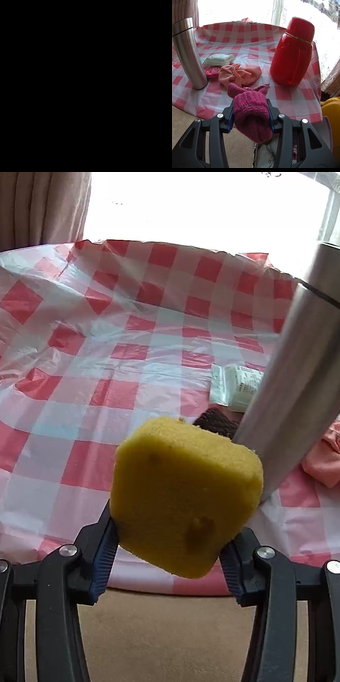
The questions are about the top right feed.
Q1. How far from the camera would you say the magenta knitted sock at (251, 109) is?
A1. It's about 82 millimetres away.

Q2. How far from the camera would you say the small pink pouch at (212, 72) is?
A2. It's about 248 millimetres away.

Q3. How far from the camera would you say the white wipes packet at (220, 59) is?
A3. It's about 264 millimetres away.

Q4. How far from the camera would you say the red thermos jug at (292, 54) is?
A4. It's about 188 millimetres away.

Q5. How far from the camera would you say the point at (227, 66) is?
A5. It's about 237 millimetres away.

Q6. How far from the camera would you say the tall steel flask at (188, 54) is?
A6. It's about 130 millimetres away.

